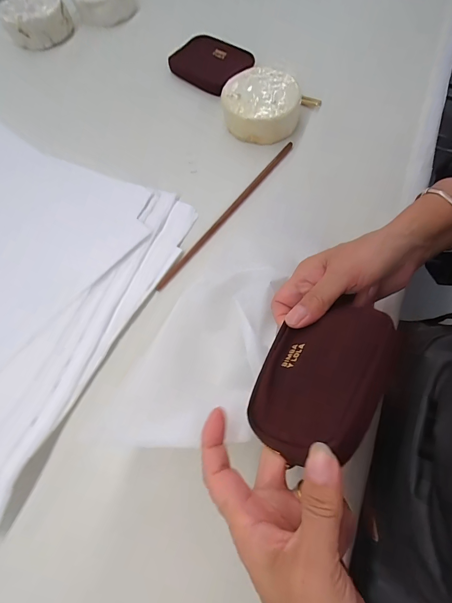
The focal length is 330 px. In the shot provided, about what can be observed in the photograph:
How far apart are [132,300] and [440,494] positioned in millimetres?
318

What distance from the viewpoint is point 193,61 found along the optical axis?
0.472 m

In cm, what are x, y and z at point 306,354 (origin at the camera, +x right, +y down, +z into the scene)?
(5.8, 3.8, 22.5)

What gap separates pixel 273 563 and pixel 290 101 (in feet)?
1.449

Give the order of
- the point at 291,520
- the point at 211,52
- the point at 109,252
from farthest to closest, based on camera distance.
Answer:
the point at 211,52
the point at 109,252
the point at 291,520

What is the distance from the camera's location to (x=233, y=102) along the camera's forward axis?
0.403 metres

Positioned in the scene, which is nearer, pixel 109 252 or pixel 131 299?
pixel 131 299

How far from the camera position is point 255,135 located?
0.406 meters

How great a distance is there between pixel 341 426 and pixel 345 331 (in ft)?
0.228

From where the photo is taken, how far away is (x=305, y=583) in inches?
5.57

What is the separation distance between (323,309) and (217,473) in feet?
0.435

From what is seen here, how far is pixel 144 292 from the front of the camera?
0.341m

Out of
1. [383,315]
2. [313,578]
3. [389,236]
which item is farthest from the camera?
[389,236]

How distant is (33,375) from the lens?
31.1cm

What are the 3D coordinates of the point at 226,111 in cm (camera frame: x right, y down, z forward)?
(0.3, -23.1, 40.5)

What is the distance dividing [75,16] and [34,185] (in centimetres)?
34.3

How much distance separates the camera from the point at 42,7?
0.522 meters

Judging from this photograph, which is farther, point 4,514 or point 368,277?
point 4,514

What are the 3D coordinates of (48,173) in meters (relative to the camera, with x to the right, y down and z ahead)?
(-0.216, -0.156, 0.425)

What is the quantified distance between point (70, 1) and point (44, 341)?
0.567 m

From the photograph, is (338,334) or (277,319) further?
(277,319)

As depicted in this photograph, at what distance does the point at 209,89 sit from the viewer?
1.505 feet

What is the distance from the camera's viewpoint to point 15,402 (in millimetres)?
302
